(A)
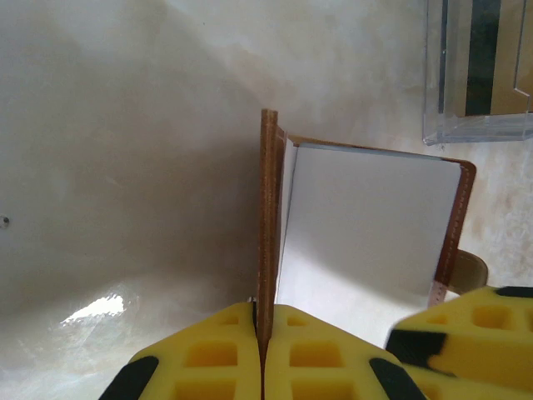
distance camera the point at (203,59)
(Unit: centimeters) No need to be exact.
11 centimeters
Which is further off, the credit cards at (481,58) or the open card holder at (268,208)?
the credit cards
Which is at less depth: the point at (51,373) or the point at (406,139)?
the point at (51,373)
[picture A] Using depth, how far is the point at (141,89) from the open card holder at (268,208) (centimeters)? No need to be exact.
6 centimeters
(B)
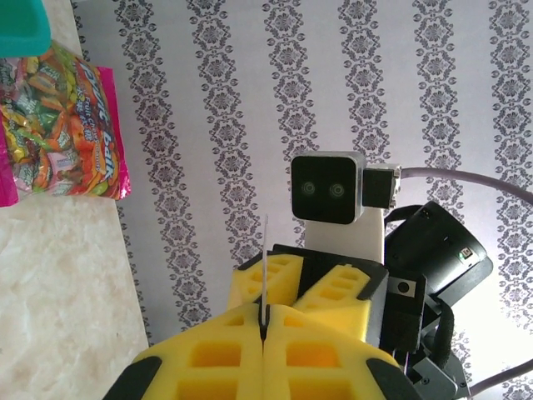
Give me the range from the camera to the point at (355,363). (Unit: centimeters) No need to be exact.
6 centimeters
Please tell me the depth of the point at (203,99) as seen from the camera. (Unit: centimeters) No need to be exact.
62 centimeters
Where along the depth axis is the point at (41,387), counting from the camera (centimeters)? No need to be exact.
34 centimeters
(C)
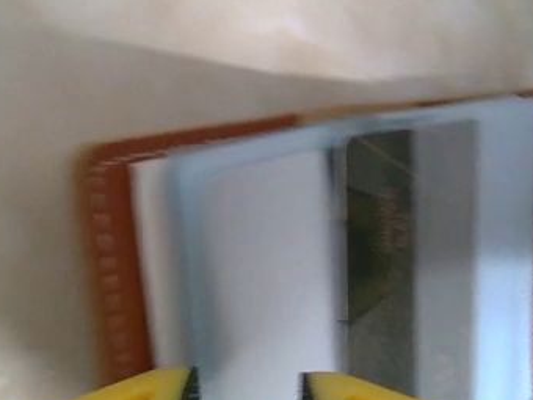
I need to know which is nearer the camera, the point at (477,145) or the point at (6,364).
the point at (6,364)
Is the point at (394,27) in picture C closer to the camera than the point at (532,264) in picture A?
yes
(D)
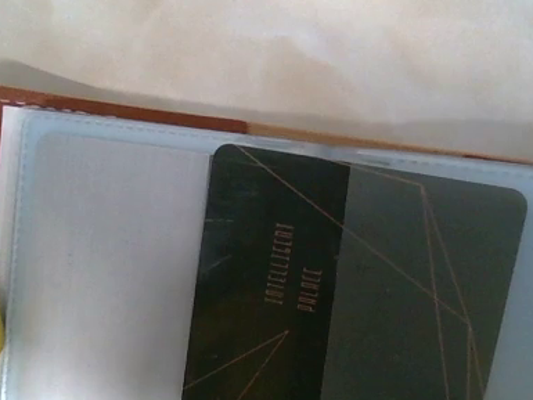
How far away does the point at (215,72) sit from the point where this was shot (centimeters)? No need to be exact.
11 centimeters
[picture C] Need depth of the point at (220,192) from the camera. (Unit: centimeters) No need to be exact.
11 centimeters
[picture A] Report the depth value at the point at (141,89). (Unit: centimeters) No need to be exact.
10 centimeters
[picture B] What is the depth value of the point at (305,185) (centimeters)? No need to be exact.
20 centimeters
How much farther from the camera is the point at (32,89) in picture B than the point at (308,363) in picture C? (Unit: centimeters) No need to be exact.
21 centimeters
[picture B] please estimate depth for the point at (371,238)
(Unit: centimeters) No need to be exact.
19 centimeters
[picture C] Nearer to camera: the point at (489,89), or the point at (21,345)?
the point at (21,345)
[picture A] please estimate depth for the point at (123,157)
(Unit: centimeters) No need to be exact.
10 centimeters
